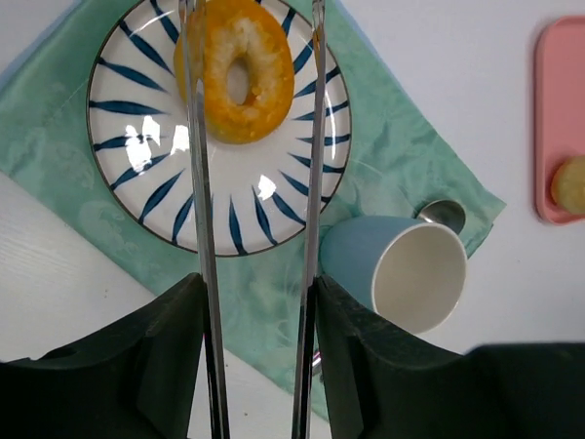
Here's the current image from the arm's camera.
From the lens, the cup is about 0.30 meters away.
The straight-line distance between the gripper tips and the striped plate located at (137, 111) is 0.19 meters.
Straight-line range from the fingertips to the green cloth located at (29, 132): 0.21 meters.
Relative to the end effector, the spoon located at (443, 212) falls on the right.
Measured from the camera, the spoon located at (443, 212) is 0.36 meters away.
